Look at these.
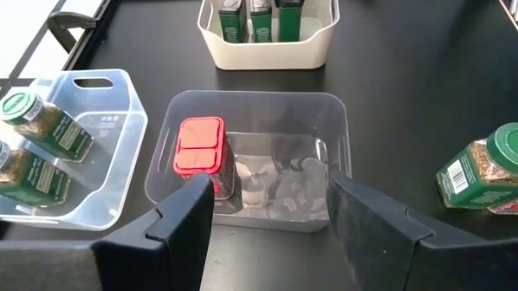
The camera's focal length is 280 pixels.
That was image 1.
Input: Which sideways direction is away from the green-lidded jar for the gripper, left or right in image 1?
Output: right
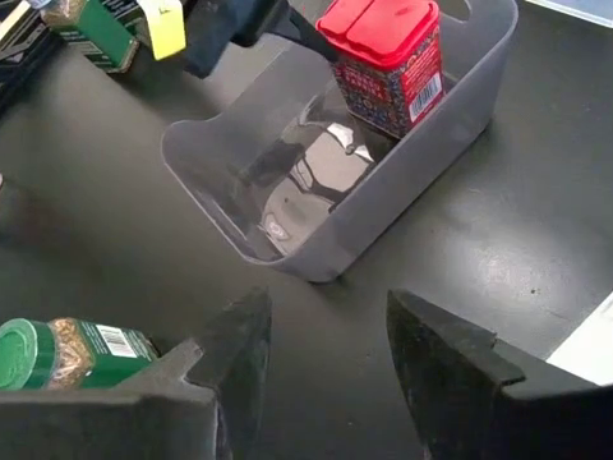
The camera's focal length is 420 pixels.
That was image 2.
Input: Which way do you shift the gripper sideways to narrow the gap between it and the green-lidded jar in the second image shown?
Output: left
